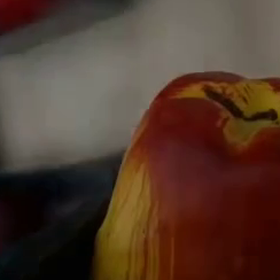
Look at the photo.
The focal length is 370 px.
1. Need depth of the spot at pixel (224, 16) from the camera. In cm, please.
22.6cm
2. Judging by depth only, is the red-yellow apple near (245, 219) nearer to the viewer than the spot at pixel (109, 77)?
yes
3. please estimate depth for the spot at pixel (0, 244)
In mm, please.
274mm
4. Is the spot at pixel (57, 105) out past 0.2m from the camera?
yes
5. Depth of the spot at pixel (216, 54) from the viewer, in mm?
233mm
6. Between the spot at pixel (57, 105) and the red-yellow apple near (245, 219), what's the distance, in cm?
27.2cm
